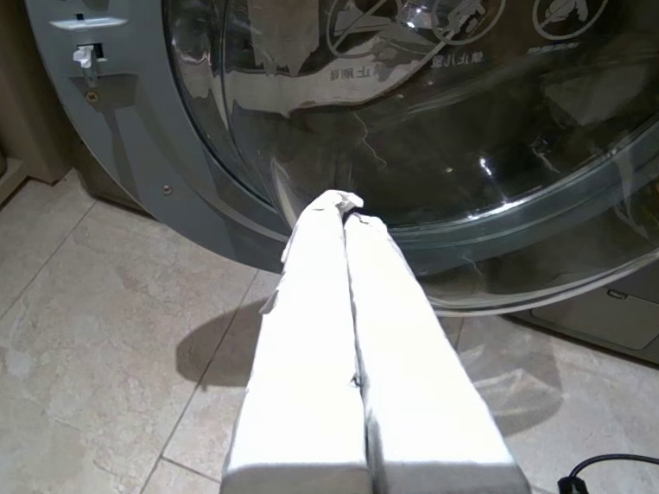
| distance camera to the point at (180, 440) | 77.3cm |
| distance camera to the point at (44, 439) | 75.9cm |
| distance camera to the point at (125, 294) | 91.9cm |
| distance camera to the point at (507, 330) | 92.0cm |
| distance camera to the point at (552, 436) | 81.5cm |
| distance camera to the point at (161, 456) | 75.6cm |
